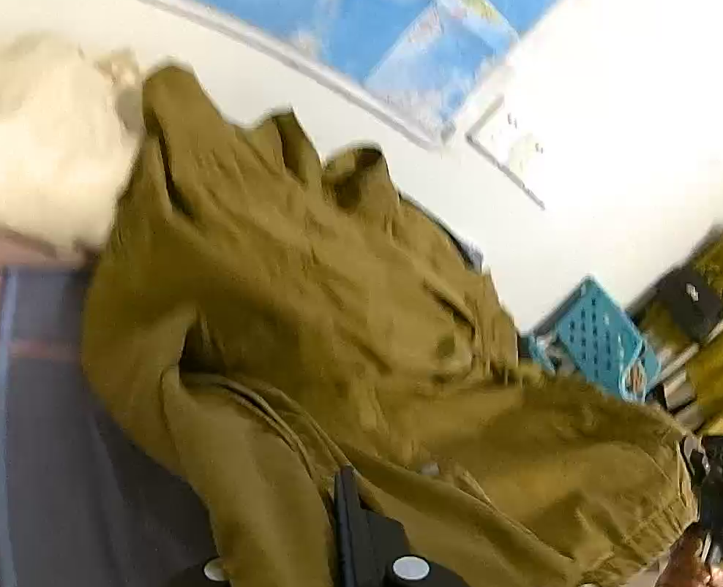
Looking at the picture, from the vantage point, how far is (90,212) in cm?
20.7

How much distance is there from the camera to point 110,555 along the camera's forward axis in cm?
13.7

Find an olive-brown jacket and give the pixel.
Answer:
[347, 335]

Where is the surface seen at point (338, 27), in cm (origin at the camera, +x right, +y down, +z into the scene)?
(-1.6, -28.9, 42.3)

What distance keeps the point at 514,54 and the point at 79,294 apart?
564 millimetres

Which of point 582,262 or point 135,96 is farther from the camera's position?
point 582,262

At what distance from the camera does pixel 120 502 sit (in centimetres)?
15.7

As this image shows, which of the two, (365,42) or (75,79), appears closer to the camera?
(75,79)

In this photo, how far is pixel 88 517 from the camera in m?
0.142

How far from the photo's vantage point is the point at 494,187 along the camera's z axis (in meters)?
0.672

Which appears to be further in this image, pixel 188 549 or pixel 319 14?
pixel 319 14

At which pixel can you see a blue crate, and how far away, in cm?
[596, 335], 92.3 cm

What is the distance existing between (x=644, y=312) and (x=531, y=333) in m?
0.479

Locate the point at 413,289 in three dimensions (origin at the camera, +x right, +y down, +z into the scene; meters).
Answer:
(0.046, -0.004, 0.393)

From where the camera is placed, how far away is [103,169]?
211 mm

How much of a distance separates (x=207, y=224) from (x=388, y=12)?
14.03 inches

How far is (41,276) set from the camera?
209mm

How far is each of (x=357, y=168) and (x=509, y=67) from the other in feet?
0.920

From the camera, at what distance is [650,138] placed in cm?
70.3
